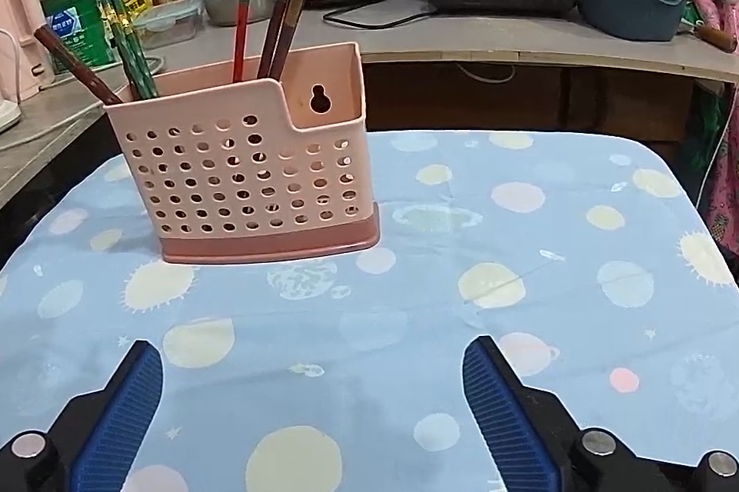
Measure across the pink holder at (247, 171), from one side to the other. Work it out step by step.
Physical span ≈ 15.9 cm
Edges: (230, 62), (259, 261)
Span in pixels = sqrt((259 - 230)^2 + (261 - 62)^2) = 201 px
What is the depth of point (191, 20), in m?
0.887
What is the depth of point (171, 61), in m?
0.803
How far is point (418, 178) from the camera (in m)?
0.437
